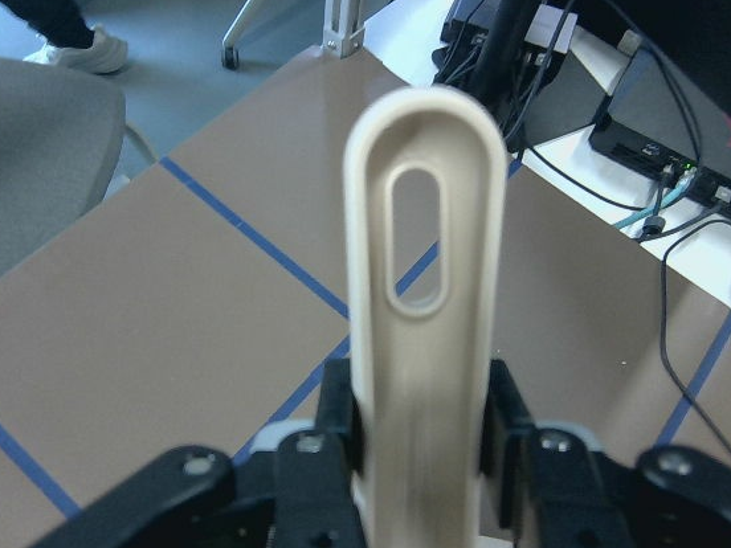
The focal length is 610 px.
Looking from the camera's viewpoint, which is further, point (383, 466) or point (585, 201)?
point (585, 201)

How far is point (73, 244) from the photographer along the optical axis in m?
0.541

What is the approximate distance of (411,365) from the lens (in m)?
0.154

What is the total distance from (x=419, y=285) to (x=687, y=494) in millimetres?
454

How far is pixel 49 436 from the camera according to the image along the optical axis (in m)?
0.459

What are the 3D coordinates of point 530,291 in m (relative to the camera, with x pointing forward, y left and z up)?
(0.571, -0.154, -0.017)

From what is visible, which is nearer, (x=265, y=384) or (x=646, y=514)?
(x=646, y=514)

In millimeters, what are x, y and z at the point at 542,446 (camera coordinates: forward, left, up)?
(109, -31, -31)

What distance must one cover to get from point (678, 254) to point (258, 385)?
50.2cm

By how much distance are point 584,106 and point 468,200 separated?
73.0cm

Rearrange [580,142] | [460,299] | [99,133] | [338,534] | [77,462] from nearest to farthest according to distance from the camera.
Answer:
[338,534], [460,299], [77,462], [580,142], [99,133]

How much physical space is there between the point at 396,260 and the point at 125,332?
9.50 inches

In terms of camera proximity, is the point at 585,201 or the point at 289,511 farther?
the point at 585,201

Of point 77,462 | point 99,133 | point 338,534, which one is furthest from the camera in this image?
point 99,133

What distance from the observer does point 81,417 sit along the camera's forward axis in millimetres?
467

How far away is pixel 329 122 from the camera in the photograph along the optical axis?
649 millimetres

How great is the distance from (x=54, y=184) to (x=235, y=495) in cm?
98.7

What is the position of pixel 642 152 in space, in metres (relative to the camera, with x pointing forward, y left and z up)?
(0.732, -0.333, 0.146)

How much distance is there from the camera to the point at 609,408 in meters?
0.519

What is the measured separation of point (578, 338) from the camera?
55.1 centimetres

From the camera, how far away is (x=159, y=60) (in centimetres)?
176.3

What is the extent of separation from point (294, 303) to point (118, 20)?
65.50 inches

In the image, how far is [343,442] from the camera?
4.75 inches
